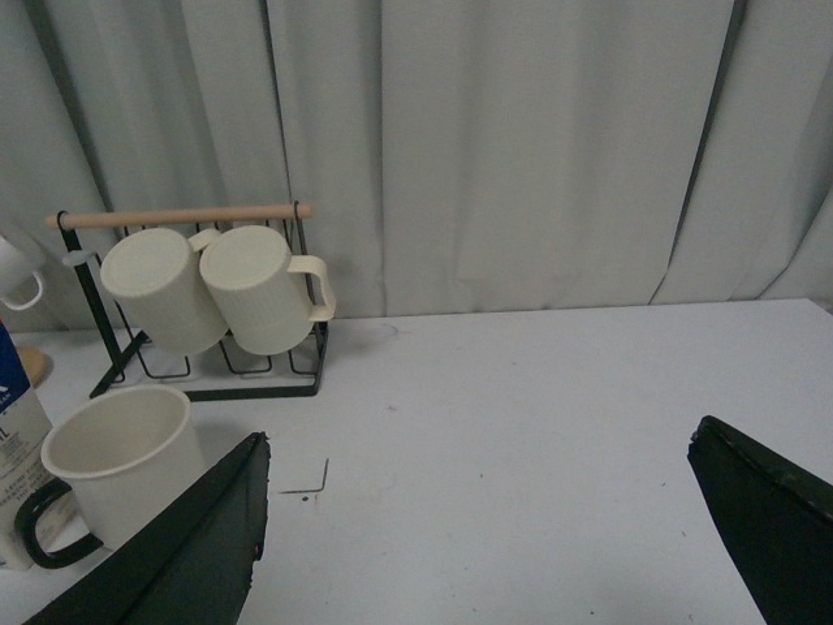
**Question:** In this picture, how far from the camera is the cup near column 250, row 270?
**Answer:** approx. 42.7 cm

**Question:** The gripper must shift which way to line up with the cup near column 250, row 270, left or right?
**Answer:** left

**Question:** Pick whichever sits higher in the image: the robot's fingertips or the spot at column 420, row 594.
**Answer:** the robot's fingertips

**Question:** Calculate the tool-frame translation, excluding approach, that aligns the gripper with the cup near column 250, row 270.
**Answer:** left 14.6 cm, down 10.9 cm

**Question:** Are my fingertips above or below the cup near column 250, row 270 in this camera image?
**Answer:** below

